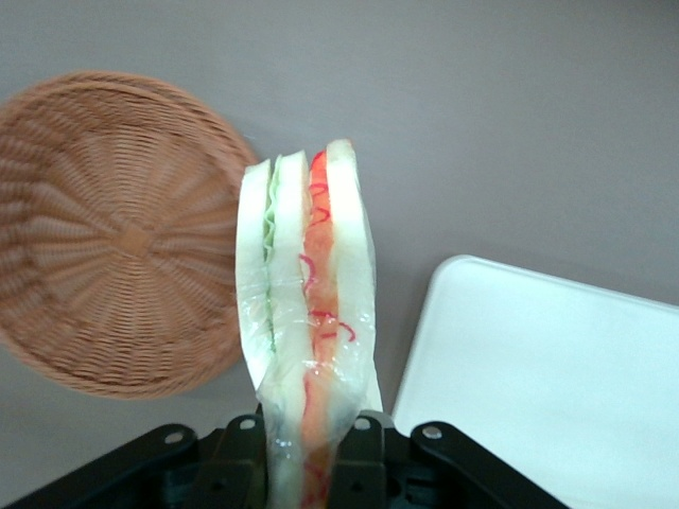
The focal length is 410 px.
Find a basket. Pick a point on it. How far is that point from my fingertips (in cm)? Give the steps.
Where the fingertips would meet: pixel (311, 391), depth ≈ 16.3 cm
Basket: pixel (110, 239), depth ≈ 40.3 cm
Ahead = object depth - fingertip depth = 40.3 - 16.3 = 24.0 cm
Right of the fingertips ≈ -21.6 cm
Down from the fingertips ≈ -7.3 cm
Straight-line distance = √(ahead² + right² + down²) = √(24.0² + (-21.6)² + (-7.3)²) = 33.1 cm
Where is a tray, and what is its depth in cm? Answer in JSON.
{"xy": [551, 371], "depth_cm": 45.0}
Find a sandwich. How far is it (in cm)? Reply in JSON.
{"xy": [309, 328], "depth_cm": 12.8}
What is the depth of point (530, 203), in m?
0.421
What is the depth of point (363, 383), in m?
0.126
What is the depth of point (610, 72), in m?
0.400
